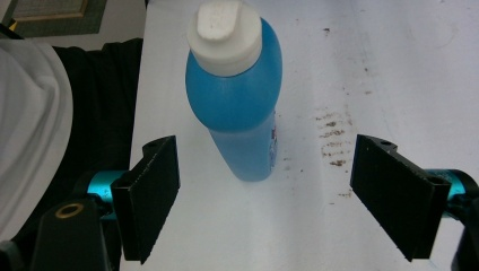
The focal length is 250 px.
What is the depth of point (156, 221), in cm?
8.0
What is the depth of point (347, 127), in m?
0.277
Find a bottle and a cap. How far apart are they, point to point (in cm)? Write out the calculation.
Bottle: pixel (235, 64), depth ≈ 10.6 cm
Cap: pixel (224, 36), depth ≈ 9.7 cm
Gap in the image plane ≈ 0.9 cm
Depth gap = 10.6 − 9.7 = 0.9 cm
Distance = √(gap in the image plane² + depth gap²) = √(0.9² + 0.9²) = 1.3 cm
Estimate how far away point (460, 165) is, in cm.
25.0
